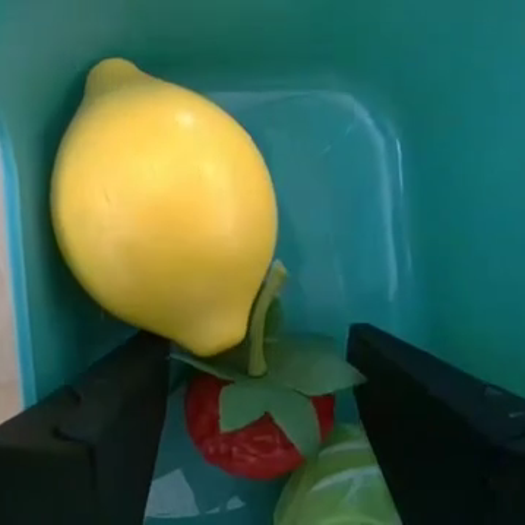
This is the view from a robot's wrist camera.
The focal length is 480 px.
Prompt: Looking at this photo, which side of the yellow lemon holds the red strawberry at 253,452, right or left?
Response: right

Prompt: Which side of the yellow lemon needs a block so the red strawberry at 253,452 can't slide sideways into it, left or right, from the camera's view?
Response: right

